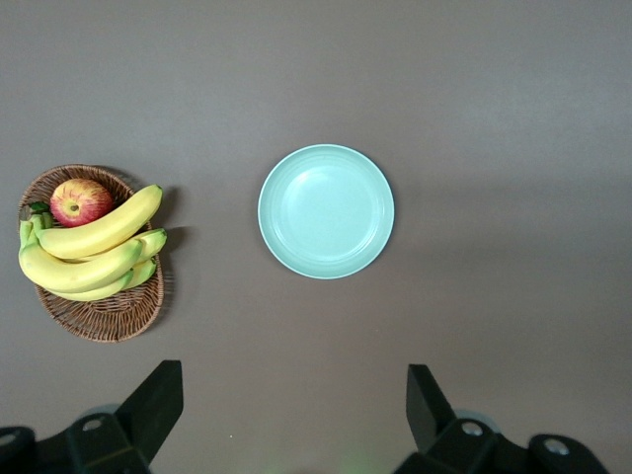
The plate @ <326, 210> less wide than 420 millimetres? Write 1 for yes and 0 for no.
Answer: 1
